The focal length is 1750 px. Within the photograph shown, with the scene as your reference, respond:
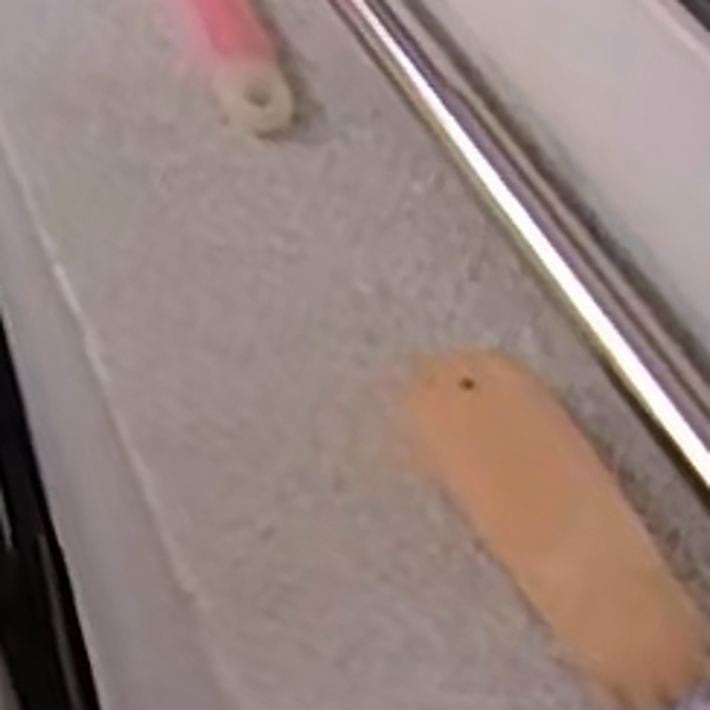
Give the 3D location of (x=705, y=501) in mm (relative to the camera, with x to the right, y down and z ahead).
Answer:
(81, 34, 399)

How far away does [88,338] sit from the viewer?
18.83 inches

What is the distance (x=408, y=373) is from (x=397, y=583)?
66mm

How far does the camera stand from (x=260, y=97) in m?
0.532

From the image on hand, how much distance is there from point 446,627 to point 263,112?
0.653 ft

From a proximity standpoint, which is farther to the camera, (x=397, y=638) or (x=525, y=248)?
(x=525, y=248)

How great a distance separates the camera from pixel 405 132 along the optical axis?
0.513 meters

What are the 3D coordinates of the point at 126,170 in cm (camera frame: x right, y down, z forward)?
(-6.8, -5.5, 53.0)

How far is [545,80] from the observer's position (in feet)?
1.590

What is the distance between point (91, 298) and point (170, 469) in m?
0.072

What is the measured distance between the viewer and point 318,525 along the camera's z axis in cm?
41.9

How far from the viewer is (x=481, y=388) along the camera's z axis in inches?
17.09

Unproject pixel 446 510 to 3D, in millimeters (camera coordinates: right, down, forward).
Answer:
(22, 37, 415)

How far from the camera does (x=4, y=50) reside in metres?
0.584

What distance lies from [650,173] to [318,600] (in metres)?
0.132

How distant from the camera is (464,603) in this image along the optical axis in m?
0.395

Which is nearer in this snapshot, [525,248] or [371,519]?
[371,519]

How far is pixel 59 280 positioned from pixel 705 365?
18.5cm

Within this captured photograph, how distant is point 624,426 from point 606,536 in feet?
0.164

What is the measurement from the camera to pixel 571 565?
1.263ft
